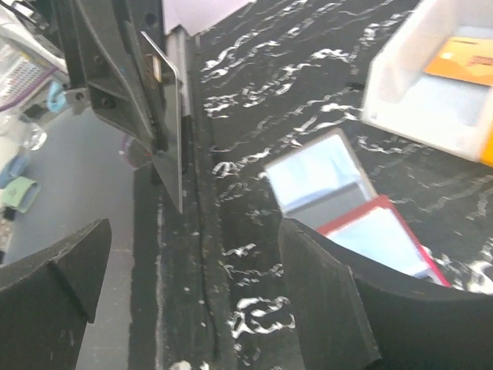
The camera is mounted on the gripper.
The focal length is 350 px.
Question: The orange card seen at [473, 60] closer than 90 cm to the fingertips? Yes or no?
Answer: yes

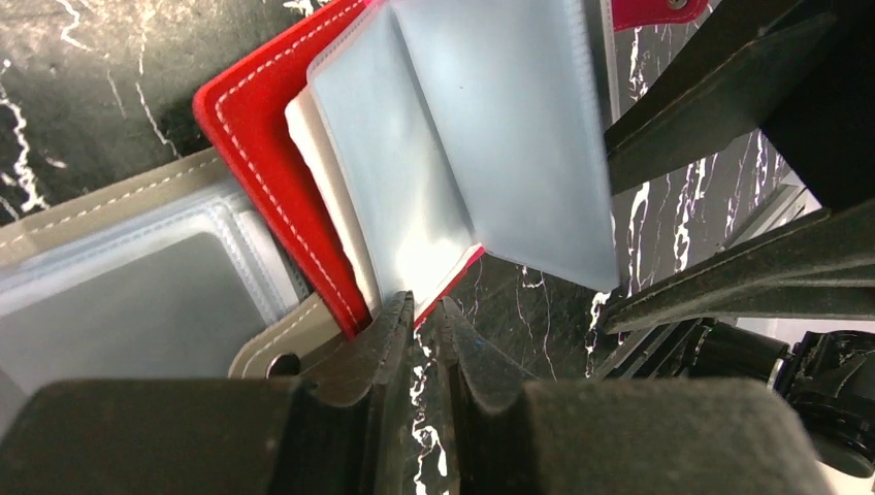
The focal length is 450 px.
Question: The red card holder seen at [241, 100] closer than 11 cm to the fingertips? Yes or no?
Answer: yes

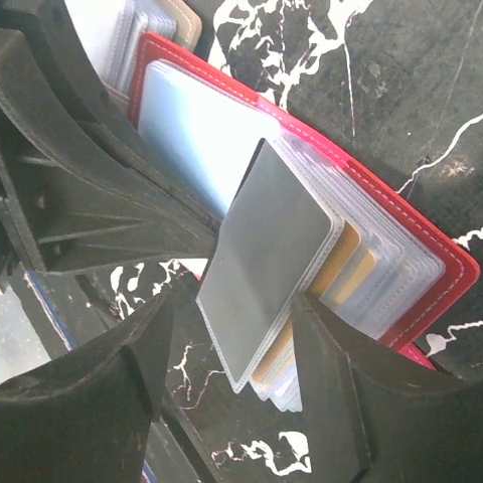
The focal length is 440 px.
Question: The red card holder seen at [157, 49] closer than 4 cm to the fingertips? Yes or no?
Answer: no

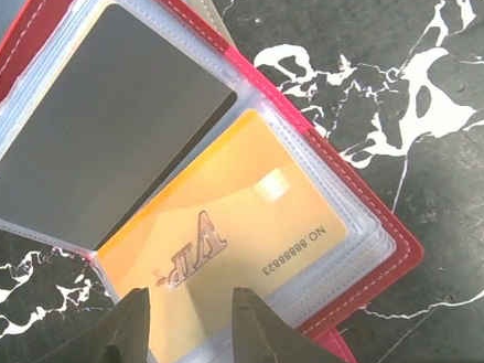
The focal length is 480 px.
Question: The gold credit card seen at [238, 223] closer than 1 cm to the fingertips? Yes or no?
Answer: no

